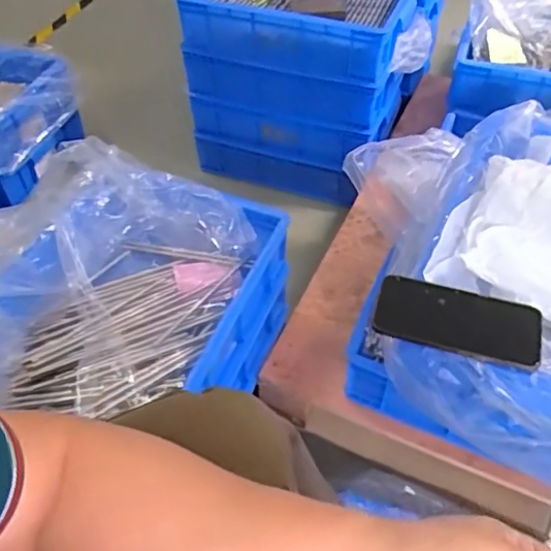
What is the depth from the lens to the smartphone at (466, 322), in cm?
59.6
